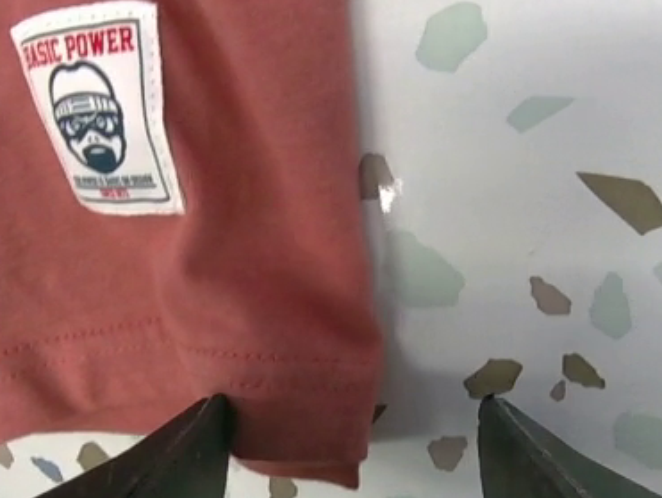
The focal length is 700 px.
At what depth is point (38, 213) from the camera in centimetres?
17.3

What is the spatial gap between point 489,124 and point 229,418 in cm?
8.0

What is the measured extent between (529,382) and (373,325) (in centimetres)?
3.6

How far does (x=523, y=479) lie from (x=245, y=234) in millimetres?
76

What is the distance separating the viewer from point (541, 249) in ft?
0.46

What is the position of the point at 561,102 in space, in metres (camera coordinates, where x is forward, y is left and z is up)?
(0.131, -0.042, 0.027)

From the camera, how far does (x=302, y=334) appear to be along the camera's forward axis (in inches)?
5.74

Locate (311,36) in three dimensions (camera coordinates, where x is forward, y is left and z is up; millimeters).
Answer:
(140, 4, 40)

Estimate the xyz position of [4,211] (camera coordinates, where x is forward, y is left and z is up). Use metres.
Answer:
(0.174, 0.079, 0.009)

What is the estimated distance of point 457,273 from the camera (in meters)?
0.15

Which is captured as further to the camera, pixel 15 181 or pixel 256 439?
pixel 15 181

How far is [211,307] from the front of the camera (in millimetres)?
147

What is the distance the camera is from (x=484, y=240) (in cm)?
14.4

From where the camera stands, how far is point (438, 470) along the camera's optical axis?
16.4 centimetres

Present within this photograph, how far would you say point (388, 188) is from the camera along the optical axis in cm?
14.8

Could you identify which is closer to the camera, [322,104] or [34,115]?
[322,104]

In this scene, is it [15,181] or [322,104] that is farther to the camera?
[15,181]

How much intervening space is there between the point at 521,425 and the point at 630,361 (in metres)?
0.04

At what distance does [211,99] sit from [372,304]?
0.176 ft

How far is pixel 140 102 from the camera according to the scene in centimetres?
14.4

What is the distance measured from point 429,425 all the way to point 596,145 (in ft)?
0.24
